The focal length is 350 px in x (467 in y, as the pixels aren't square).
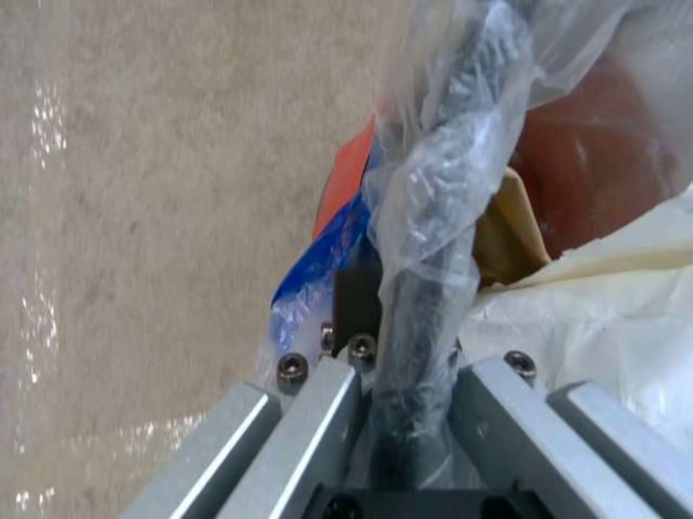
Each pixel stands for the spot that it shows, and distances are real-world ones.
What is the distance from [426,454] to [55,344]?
504 millimetres

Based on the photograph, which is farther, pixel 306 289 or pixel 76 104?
pixel 76 104

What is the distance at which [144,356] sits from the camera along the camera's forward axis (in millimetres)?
433

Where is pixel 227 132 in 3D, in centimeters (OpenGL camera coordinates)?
(-16.7, 13.4, -49.8)

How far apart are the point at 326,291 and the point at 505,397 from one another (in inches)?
3.12

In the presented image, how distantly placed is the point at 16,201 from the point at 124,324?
0.620 ft

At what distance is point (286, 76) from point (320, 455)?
514mm

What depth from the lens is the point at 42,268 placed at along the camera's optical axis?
0.439 m

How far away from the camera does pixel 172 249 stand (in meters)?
0.460

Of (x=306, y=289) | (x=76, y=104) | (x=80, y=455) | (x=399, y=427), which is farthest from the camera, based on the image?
(x=76, y=104)

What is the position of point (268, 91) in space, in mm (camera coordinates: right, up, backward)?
(-113, 184, -516)

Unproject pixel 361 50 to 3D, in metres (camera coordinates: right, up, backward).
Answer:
(0.025, 0.246, -0.555)

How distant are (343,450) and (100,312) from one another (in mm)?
464

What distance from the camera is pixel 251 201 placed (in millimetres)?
483

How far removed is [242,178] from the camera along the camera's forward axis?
0.487 meters

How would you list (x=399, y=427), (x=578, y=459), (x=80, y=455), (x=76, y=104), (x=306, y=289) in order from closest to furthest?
(x=578, y=459), (x=399, y=427), (x=306, y=289), (x=80, y=455), (x=76, y=104)

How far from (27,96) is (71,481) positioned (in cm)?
38.6

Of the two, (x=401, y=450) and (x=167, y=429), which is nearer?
(x=401, y=450)

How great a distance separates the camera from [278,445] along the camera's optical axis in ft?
0.236

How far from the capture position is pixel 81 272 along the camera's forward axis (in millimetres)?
443

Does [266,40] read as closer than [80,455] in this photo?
No

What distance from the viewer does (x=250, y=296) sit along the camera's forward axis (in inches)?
18.12

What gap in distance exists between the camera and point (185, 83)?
19.87 inches
